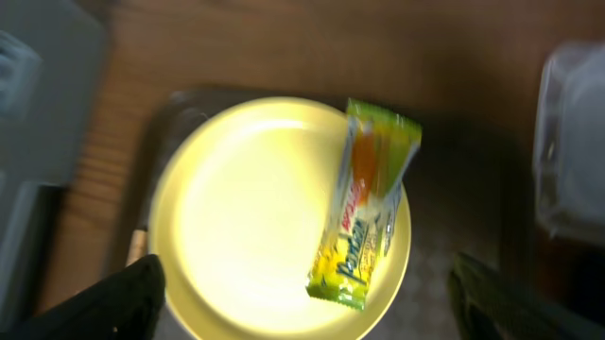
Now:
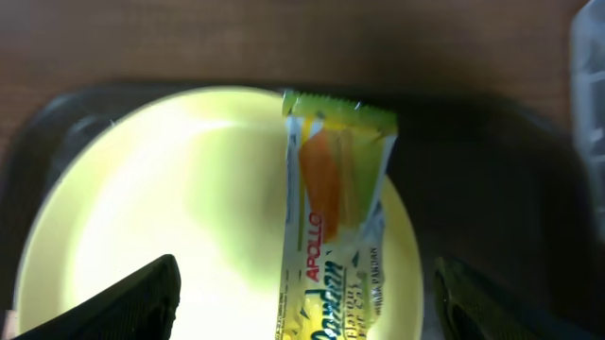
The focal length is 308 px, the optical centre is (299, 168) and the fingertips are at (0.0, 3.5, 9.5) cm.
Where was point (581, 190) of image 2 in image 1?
[528, 191]
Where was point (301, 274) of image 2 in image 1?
[338, 222]
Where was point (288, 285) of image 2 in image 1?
[330, 227]
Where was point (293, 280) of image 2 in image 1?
[333, 224]
